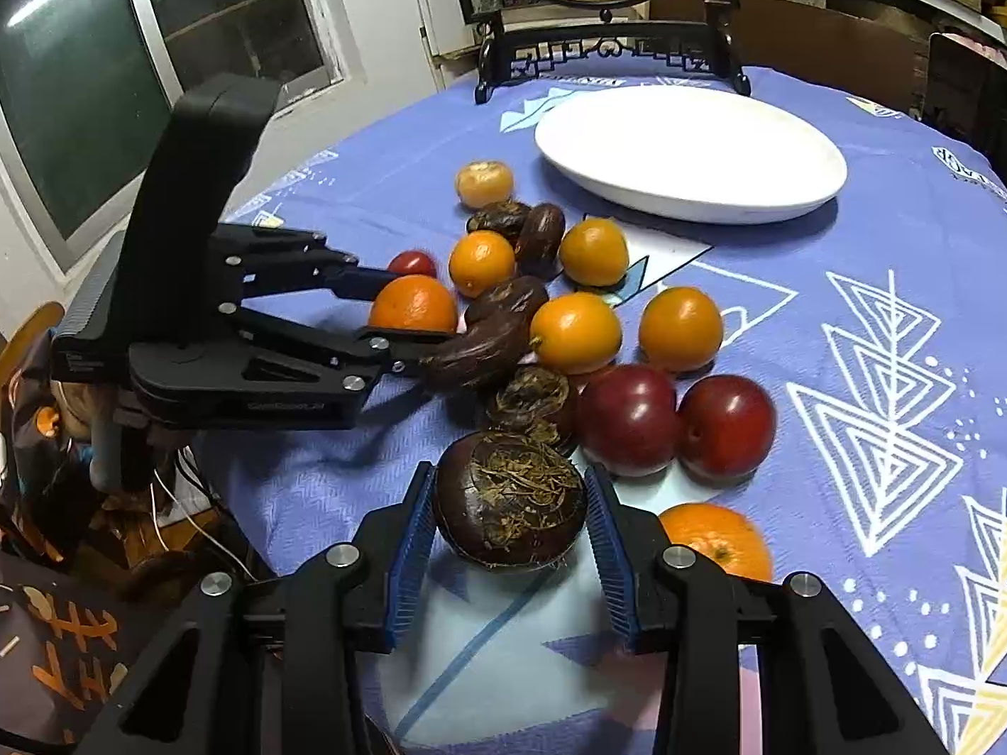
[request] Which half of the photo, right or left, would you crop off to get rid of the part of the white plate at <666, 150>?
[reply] right
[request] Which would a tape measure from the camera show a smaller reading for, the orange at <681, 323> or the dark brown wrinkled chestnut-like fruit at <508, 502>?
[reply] the dark brown wrinkled chestnut-like fruit
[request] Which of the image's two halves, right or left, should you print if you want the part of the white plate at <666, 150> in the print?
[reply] right
